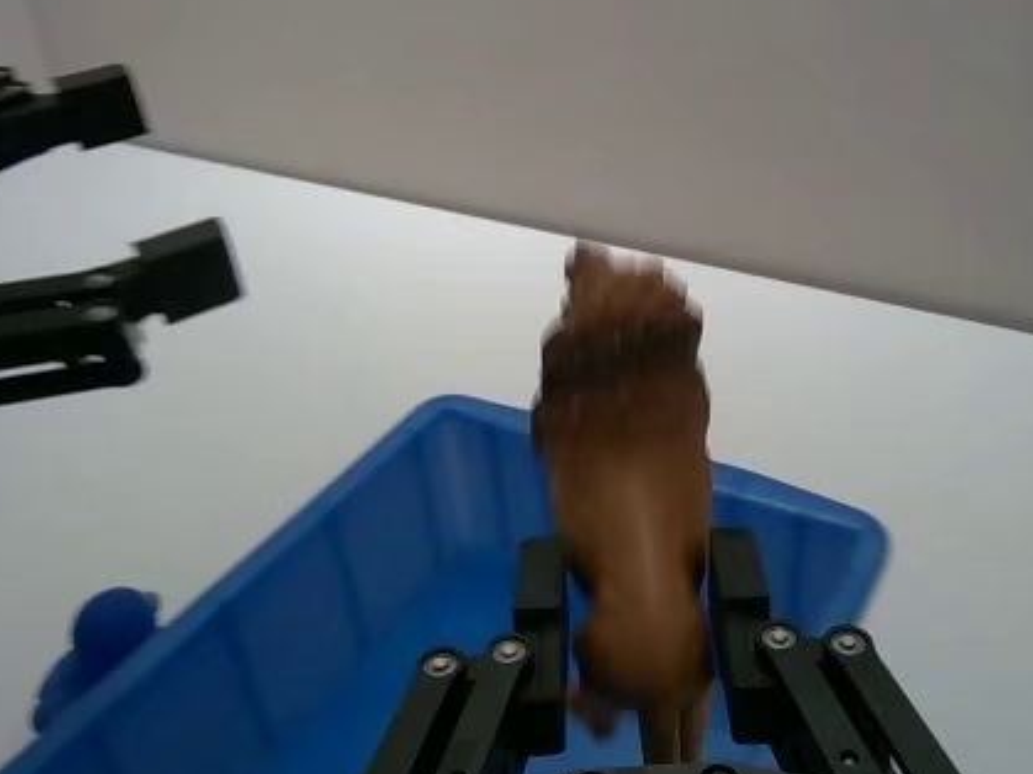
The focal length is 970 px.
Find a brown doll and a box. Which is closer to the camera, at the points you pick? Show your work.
Brown doll: pixel (629, 442), depth ~ 16.7 cm
Box: pixel (366, 563), depth ~ 34.6 cm
Compare the depths: 16.7 < 34.6
Closer: brown doll
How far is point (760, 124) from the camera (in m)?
0.552
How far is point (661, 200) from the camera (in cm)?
61.1
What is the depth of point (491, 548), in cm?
39.3
